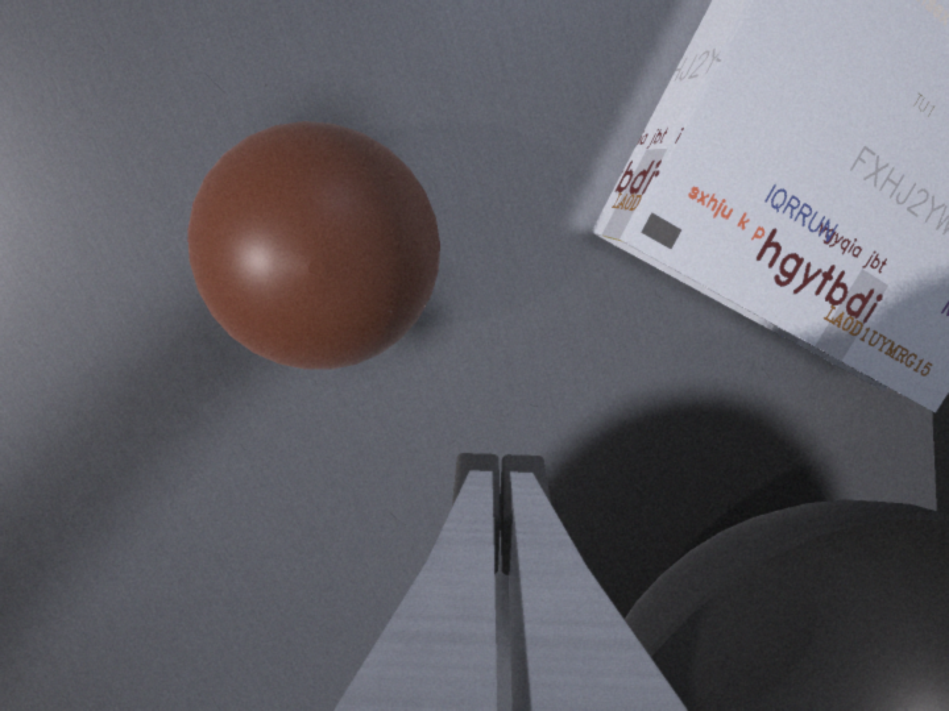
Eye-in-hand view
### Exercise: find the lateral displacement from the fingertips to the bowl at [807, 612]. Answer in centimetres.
Right by 14.0 centimetres.

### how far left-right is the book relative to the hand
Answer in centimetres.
Right by 9.6 centimetres.

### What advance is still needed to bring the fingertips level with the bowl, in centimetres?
9.9 centimetres.

